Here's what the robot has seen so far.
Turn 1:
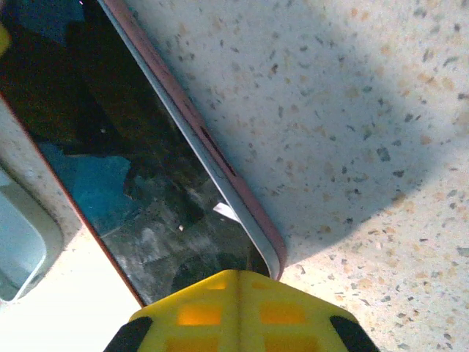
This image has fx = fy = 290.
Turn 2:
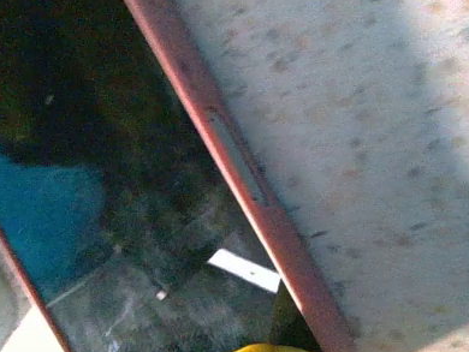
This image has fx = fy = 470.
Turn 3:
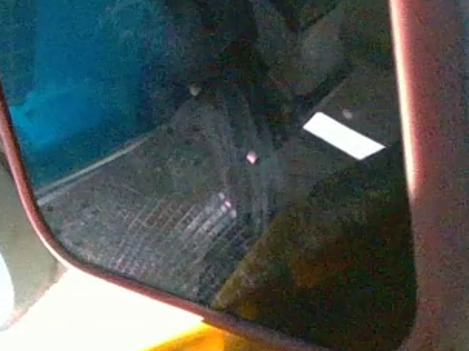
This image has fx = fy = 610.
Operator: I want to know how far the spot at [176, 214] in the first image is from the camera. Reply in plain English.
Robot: In camera coordinates, the spot at [176, 214] in the first image has a depth of 4.4 in.
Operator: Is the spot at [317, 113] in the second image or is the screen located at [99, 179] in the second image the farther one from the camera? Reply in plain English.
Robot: For the spot at [317, 113] in the second image versus the screen located at [99, 179] in the second image, the deeper object is the screen located at [99, 179] in the second image.
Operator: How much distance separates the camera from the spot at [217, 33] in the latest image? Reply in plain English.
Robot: The camera sees the spot at [217, 33] in the latest image at a depth of 2.7 in.
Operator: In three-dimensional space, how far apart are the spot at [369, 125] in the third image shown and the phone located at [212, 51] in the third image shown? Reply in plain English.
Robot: Measured point to point, the spot at [369, 125] in the third image shown and the phone located at [212, 51] in the third image shown are 0.9 in apart.
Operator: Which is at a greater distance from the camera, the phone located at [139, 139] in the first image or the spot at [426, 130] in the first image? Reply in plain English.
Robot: Ranking the phone located at [139, 139] in the first image and the spot at [426, 130] in the first image by depth, the farther comes out as the phone located at [139, 139] in the first image.
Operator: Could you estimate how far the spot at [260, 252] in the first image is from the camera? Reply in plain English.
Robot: Seen from the camera, the spot at [260, 252] in the first image lies at a depth of 3.7 in.
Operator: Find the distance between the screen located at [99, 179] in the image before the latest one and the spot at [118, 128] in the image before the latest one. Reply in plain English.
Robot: The direct distance between the screen located at [99, 179] in the image before the latest one and the spot at [118, 128] in the image before the latest one works out to 0.5 in.
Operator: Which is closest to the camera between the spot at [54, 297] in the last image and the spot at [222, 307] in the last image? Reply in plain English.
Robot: Between the spot at [54, 297] in the last image and the spot at [222, 307] in the last image, the one more in the foreground is the spot at [222, 307] in the last image.
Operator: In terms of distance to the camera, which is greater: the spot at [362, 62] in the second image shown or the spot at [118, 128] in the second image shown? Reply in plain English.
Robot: Of the spot at [362, 62] in the second image shown and the spot at [118, 128] in the second image shown, the more distant from the viewpoint is the spot at [118, 128] in the second image shown.
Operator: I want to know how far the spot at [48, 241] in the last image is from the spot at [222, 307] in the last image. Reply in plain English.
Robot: Straight-line distance, the spot at [48, 241] in the last image to the spot at [222, 307] in the last image: 1.4 in.
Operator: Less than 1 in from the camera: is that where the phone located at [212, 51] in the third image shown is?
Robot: No
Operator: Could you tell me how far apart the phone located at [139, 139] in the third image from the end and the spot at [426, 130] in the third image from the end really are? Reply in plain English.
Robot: From the phone located at [139, 139] in the third image from the end to the spot at [426, 130] in the third image from the end it is 3.8 in.
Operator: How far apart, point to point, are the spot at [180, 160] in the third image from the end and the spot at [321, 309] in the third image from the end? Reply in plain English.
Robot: The spot at [180, 160] in the third image from the end and the spot at [321, 309] in the third image from the end sit about 2.6 in from each other.
